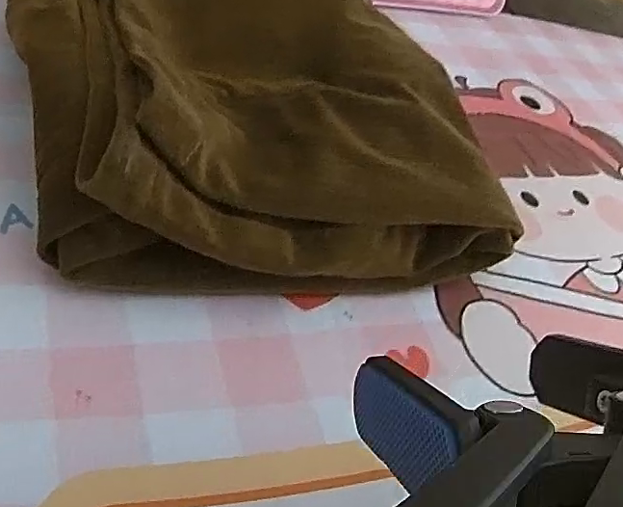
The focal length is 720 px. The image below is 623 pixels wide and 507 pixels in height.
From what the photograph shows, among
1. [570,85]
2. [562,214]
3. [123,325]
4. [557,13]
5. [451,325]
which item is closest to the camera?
[123,325]

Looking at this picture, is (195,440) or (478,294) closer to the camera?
(195,440)

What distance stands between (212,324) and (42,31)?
0.406 feet

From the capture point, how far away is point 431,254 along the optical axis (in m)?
0.268

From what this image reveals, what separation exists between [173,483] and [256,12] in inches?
7.58

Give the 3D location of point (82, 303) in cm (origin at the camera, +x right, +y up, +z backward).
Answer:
(-7.4, -1.7, -22.7)

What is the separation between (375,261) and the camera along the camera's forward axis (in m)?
0.254

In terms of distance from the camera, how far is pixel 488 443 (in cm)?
9.3

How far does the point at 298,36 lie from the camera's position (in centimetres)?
28.5

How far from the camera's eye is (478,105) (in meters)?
0.400

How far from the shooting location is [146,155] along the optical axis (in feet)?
0.694

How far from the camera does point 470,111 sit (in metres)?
0.392

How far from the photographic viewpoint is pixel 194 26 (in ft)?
0.928

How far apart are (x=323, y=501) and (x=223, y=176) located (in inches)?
4.11

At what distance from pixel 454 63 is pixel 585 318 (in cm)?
20.0

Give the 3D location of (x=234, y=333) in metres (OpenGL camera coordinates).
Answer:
(-0.025, -0.026, -0.236)

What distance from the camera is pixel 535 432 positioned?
9.5cm

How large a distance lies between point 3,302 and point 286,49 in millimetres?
148

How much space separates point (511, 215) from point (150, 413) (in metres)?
0.153

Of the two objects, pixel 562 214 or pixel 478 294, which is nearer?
pixel 478 294

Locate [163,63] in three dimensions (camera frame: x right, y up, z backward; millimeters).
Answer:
(-50, 65, -237)

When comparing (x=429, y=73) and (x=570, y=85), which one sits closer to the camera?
(x=429, y=73)

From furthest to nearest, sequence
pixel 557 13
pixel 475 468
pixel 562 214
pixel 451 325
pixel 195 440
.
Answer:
pixel 557 13
pixel 562 214
pixel 451 325
pixel 195 440
pixel 475 468
